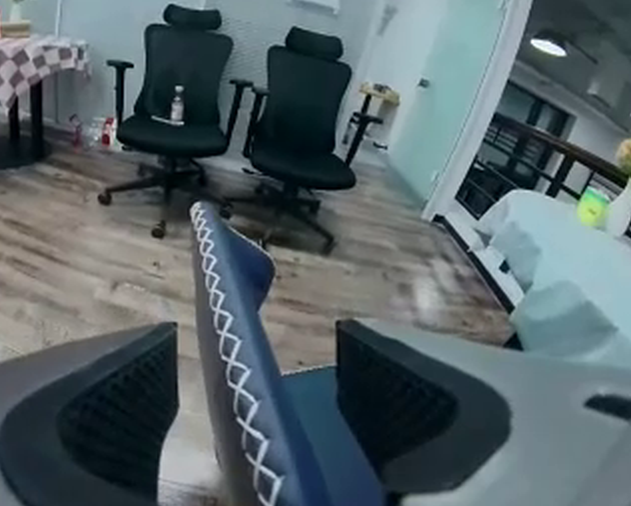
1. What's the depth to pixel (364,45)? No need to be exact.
63 in
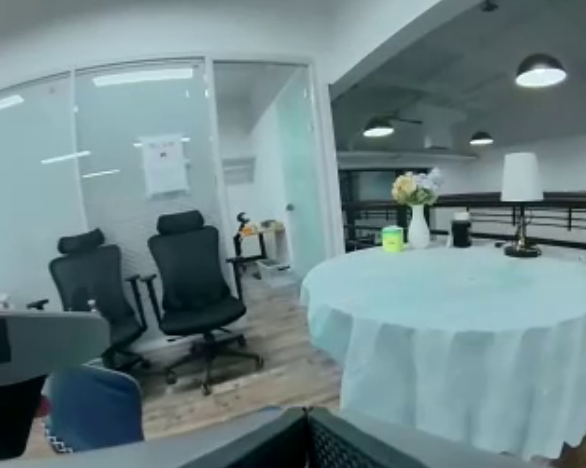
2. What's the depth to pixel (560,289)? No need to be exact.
20 in
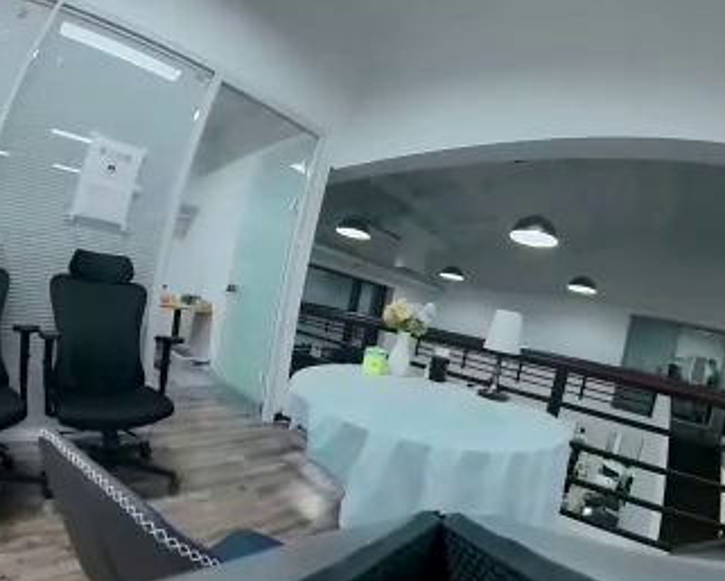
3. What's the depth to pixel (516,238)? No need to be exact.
136 in
